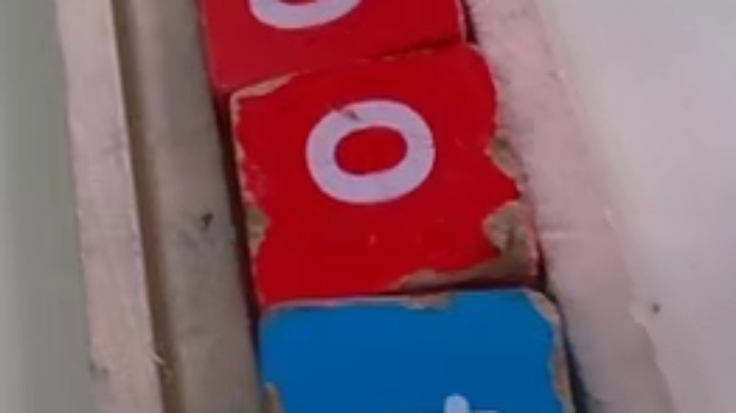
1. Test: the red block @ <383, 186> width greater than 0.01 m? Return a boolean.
true
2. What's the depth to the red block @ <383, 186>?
It's about 11.6 cm away.
